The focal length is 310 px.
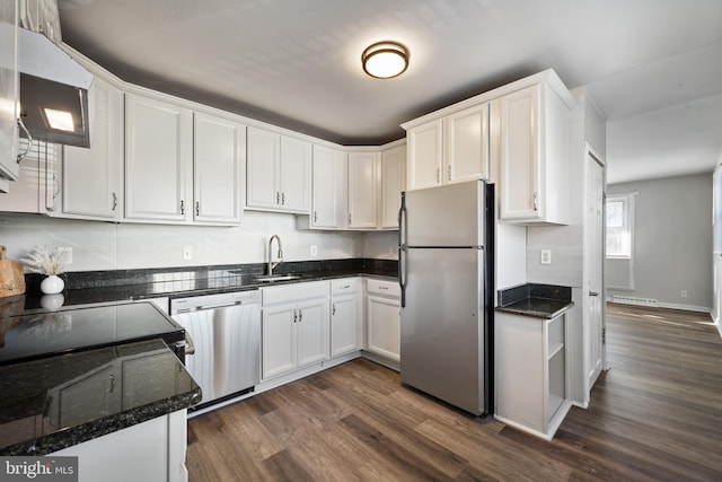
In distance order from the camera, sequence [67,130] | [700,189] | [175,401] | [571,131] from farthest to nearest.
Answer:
[700,189] > [571,131] > [67,130] > [175,401]

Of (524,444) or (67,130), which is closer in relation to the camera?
(67,130)

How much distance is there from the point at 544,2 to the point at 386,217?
2.16 m

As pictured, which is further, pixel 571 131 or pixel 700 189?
pixel 700 189

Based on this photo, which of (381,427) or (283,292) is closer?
(381,427)

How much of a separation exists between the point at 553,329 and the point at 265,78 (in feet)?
9.34

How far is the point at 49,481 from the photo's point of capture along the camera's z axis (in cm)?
55

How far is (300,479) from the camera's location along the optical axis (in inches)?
65.3

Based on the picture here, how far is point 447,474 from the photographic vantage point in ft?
5.50

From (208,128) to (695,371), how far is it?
5.05 meters

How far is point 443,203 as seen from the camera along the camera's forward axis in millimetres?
2342

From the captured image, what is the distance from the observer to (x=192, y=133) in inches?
96.2

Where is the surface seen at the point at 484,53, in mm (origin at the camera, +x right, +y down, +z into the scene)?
(803, -1218, 1990)

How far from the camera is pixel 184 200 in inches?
94.7

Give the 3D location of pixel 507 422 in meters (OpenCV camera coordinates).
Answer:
(1.03, 1.28, 2.15)

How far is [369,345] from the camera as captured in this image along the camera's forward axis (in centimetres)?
320

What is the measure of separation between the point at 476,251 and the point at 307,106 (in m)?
1.93

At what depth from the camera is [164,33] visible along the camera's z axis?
1.79 metres

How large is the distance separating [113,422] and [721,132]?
5.54 m

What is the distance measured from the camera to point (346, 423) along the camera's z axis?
215cm

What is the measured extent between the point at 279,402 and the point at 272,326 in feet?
1.94

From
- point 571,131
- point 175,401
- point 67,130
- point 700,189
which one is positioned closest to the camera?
point 175,401

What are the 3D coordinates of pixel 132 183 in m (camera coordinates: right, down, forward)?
(-1.62, -0.41, 2.17)
